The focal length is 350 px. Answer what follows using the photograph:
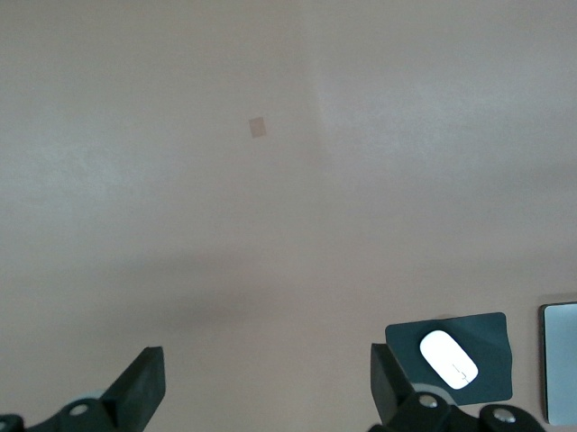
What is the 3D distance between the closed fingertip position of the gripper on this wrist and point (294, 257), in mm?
419

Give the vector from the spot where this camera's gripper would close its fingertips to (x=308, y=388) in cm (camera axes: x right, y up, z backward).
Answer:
(4.1, -23.2, -44.2)

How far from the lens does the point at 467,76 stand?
1.804 ft

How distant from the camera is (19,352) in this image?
607mm

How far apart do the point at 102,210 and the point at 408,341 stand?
1.846 feet

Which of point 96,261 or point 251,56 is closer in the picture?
point 251,56

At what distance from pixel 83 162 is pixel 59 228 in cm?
12.0

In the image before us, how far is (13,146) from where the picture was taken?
0.572 m

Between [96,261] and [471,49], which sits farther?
[96,261]

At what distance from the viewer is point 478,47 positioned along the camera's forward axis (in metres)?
0.545

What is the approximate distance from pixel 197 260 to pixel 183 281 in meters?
0.044

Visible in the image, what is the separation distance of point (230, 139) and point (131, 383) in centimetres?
48.6

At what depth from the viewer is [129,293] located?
59.4cm

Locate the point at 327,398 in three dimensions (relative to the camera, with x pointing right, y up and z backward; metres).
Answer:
(0.064, -0.312, -0.607)

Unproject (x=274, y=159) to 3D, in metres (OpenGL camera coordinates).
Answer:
(-0.027, 0.098, -0.568)

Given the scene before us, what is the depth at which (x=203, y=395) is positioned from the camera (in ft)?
2.004

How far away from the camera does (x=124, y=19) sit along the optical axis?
547 mm

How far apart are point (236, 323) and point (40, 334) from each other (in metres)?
0.345

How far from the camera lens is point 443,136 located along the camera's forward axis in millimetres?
560

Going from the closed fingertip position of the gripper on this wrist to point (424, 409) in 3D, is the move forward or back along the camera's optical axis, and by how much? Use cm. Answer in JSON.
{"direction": "back", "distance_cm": 6.5}

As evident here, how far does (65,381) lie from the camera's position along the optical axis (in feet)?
2.007

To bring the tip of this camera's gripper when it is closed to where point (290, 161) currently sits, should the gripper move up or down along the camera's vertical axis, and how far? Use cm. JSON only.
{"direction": "up", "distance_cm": 15.7}

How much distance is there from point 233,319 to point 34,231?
1.207ft

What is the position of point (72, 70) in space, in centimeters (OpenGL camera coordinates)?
(-35.2, 24.1, -55.7)
